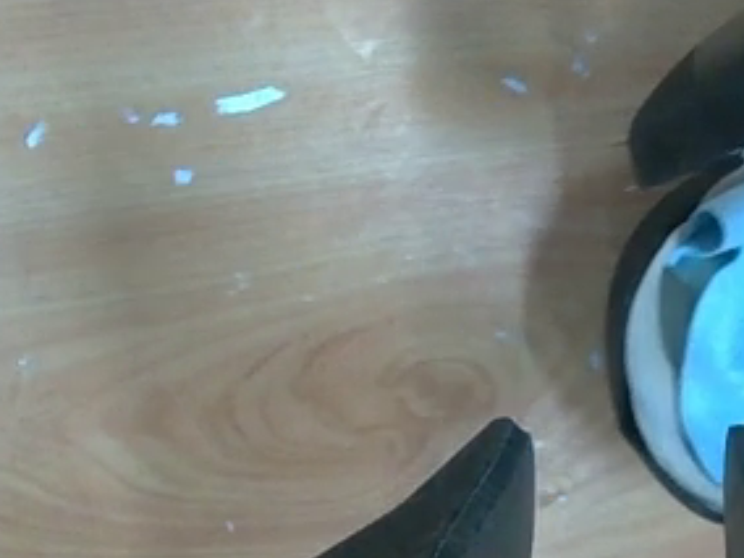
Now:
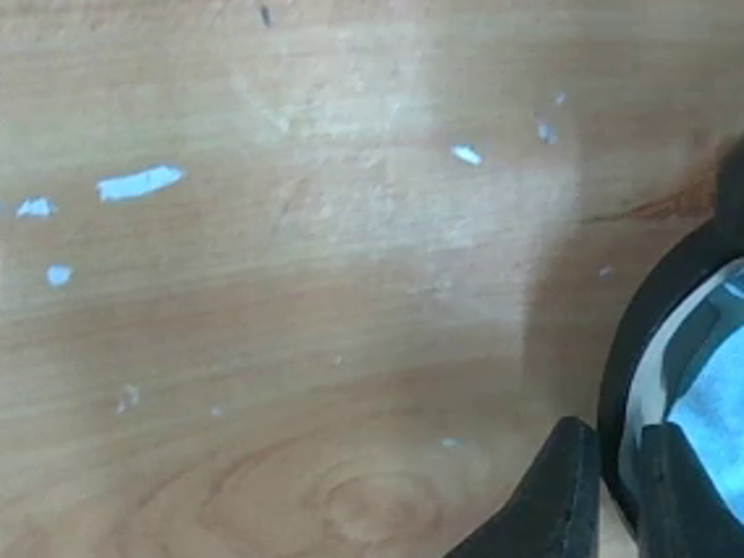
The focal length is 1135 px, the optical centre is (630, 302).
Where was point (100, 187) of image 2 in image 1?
[218, 103]
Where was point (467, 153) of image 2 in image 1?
[515, 83]
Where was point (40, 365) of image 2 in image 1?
[168, 252]
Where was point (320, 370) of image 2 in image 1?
[394, 266]
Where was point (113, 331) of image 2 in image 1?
[227, 225]
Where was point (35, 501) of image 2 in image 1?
[161, 369]
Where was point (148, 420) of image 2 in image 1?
[253, 303]
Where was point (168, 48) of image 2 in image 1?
out of view
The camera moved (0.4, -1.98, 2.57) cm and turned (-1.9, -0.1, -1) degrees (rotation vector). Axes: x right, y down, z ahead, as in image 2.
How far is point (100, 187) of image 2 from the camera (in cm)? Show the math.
In image 1: (218, 103)
Lens distortion: small
Without the rotation = (218, 103) rotated by (1.9, 0.1, 1) degrees = (221, 57)
Shift in y = 57 - 187 = -130 px
Pixels from centre = 57 - 302 = -245 px
Depth = (focal length * move down - pixels from centre * move ahead) / shift = (1135 * (-1.98) - (-245) * 2.57) / (-130) = (-2247.3 - (-629.65)) / (-130) = -1617.65 / (-130) = 12.4 cm
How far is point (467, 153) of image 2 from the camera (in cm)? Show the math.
In image 1: (515, 83)
Lens distortion: small
Without the rotation = (515, 83) rotated by (1.9, 0.1, 1) degrees = (520, 42)
Shift in y = 42 - 153 = -111 px
Pixels from centre = 42 - 302 = -260 px
Depth = (focal length * move down - pixels from centre * move ahead) / shift = (1135 * (-1.98) - (-260) * 2.57) / (-111) = (-2247.3 - (-668.2)) / (-111) = -1579.1 / (-111) = 14.2 cm
